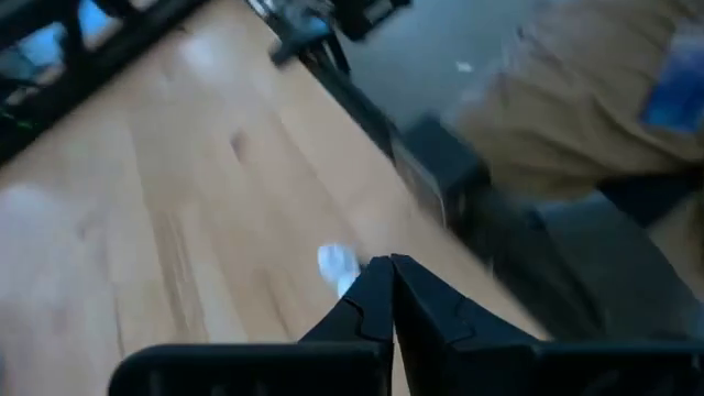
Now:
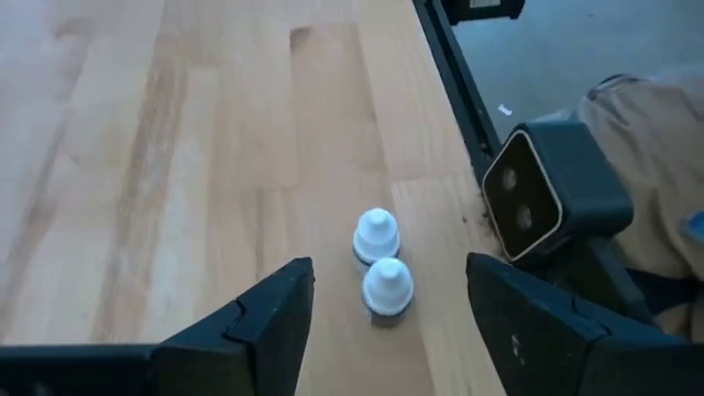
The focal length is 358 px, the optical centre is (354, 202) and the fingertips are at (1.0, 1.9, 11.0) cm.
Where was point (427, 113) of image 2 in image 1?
[352, 150]
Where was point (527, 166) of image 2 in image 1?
[410, 167]
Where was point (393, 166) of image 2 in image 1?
[342, 201]
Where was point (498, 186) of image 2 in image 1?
[411, 183]
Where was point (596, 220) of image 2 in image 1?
[464, 181]
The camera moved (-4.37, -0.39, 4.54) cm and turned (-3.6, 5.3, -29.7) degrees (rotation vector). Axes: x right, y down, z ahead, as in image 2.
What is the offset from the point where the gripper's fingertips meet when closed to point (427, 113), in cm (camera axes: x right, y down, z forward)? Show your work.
In image 1: (352, 150)
Lens distortion: small
Corrected for the turn = (352, 150) rotated by (3.6, -5.3, 29.7) degrees = (352, 125)
Parallax in x = 352 - 427 = -75 px
Pixels from centre = 352 - 354 = -2 px
Depth = (focal length × move right - pixels from centre × move ahead) / parallax = (358 × (-4.37) - (-2) × 4.54) / (-75) = (-1564.46 - (-9.08)) / (-75) = -1555.38 / (-75) = 20.7 cm
Right of the camera = (x - centre x) × depth / focal length = (427 - 354) × 20.7 / 358 = 4.2 cm
Down from the camera = (y - centre y) × depth / focal length = (113 - 202) × 20.7 / 358 = -5.1 cm
From the fingertips = (right, down, depth) - fingertips = (4.2, -5.1, 20.7) - (1.0, 1.9, 11.0) = (3.2, -7.0, 9.7) cm
Between the fingers? no
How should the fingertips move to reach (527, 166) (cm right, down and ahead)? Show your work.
In image 1: (410, 167)
Lens distortion: small
Corrected for the turn = (410, 167) rotated by (3.6, -5.3, 29.7) degrees = (394, 170)
Parallax in x = 394 - 527 = -133 px
Pixels from centre = 394 - 354 = 40 px
Depth = (focal length × move right - pixels from centre × move ahead) / parallax = (358 × (-4.37) - 40 × 4.54) / (-133) = (-1564.46 - 181.6) / (-133) = -1746.06 / (-133) = 13.1 cm
Right of the camera = (x - centre x) × depth / focal length = (527 - 354) × 13.1 / 358 = 6.3 cm
Down from the camera = (y - centre y) × depth / focal length = (166 - 202) × 13.1 / 358 = -1.3 cm
From the fingertips = (right, down, depth) - fingertips = (6.3, -1.3, 13.1) - (1.0, 1.9, 11.0) = (5.3, -3.2, 2.1) cm
Between the fingers? no
